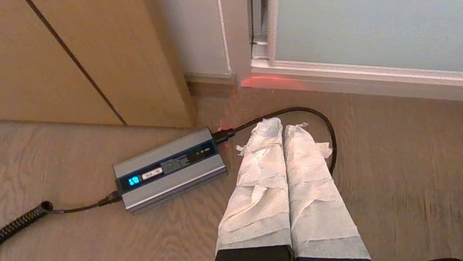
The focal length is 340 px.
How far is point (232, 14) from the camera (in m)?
0.658
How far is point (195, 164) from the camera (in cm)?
74.2
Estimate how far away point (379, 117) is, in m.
0.824
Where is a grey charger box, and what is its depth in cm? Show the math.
Location: (174, 167)
Edge pixels: (118, 191), (218, 150)
Span in the image = sqrt((218 - 118)**2 + (191 - 150)**2) = 108 px
Actual span ~ 22.6 cm
Distance = focal length * actual span / span in the image = 340 * 22.6 / 108 = 71.1 cm
